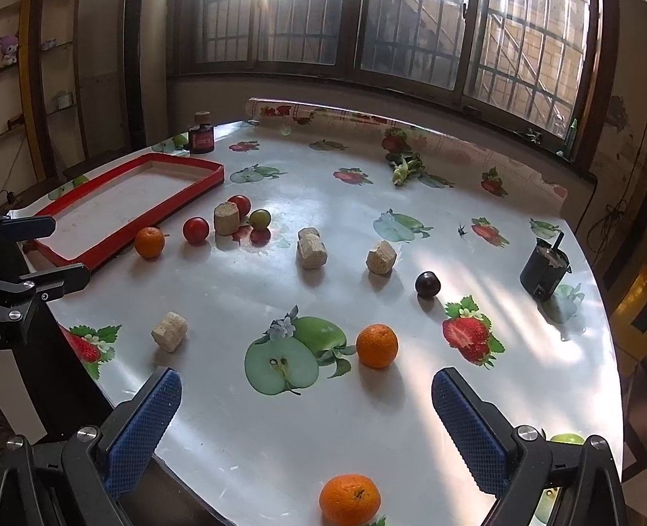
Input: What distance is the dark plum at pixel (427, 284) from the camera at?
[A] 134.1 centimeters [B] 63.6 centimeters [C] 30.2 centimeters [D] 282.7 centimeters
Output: C
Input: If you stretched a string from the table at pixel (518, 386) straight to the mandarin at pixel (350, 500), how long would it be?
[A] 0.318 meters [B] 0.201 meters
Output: B
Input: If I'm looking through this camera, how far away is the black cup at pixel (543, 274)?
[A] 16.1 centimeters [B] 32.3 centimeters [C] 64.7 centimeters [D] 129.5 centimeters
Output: B
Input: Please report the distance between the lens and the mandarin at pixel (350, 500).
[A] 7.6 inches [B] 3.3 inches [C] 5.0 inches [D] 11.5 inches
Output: C
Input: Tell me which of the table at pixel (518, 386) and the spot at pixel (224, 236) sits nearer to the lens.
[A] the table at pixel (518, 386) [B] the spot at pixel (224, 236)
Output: A
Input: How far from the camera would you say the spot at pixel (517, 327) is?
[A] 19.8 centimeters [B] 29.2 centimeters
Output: B
